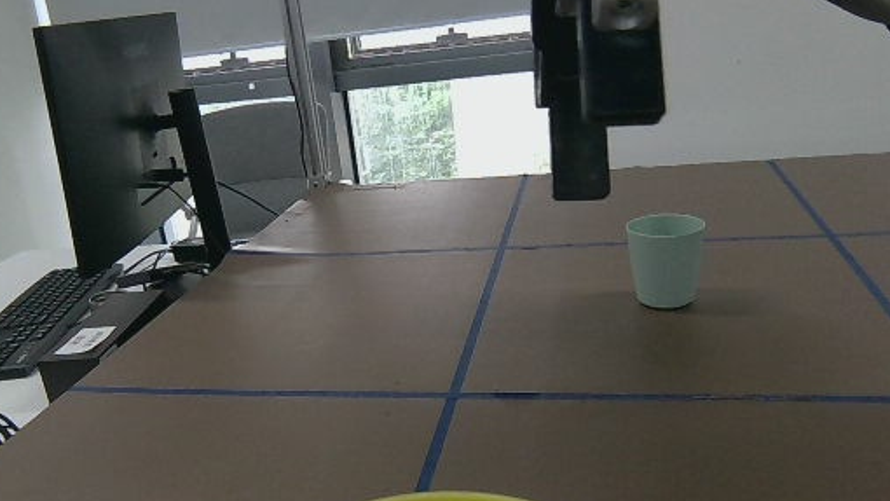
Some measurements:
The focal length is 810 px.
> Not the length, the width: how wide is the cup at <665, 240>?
From the image, the width of the cup at <665, 240> is estimated at 6.7 cm.
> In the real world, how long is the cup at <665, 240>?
At its longest, the cup at <665, 240> measures roughly 10.4 cm.
